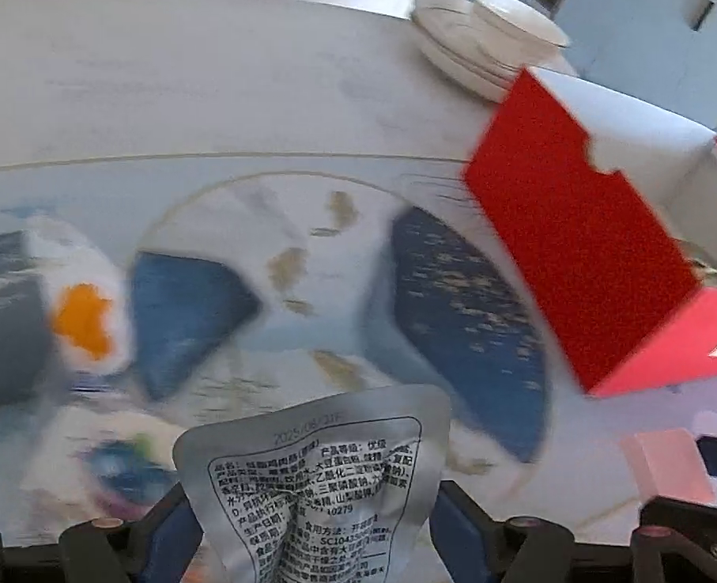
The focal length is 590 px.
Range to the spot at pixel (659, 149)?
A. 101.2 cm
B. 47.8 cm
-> B
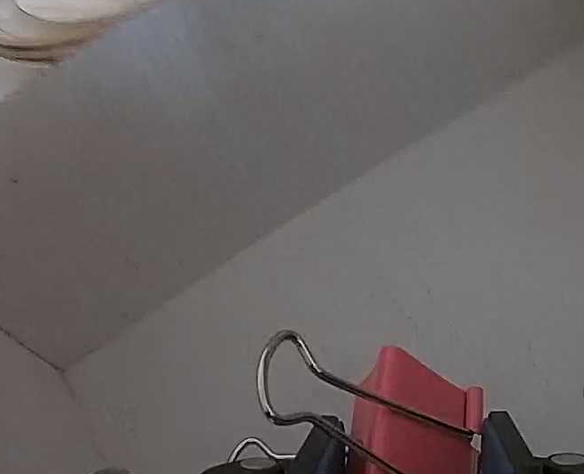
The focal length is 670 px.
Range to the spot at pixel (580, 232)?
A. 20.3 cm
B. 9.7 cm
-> A
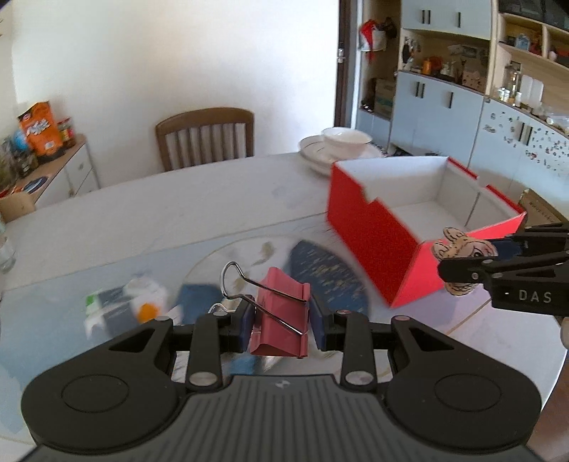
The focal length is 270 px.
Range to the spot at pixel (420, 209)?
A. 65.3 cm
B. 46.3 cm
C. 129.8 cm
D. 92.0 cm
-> B
